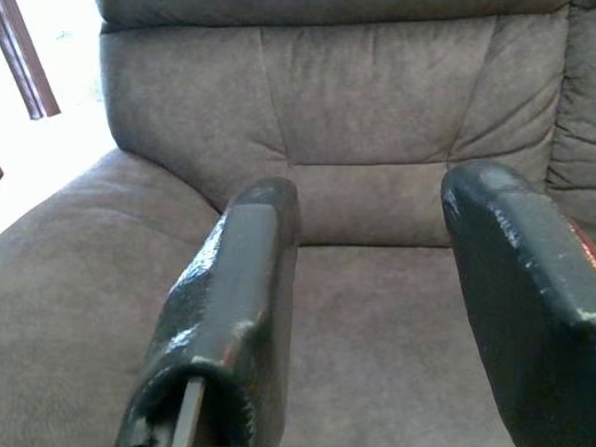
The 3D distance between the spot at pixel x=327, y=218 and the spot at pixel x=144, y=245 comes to 24.8 cm.
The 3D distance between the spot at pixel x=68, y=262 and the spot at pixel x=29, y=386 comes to 14.6 cm.
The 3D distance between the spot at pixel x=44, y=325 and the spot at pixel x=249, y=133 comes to 34.5 cm.
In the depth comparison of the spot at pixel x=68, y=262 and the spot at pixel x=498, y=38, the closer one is the spot at pixel x=68, y=262.
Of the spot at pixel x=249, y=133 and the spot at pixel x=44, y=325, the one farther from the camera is the spot at pixel x=249, y=133.
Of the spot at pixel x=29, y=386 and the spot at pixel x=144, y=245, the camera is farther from the spot at pixel x=144, y=245.
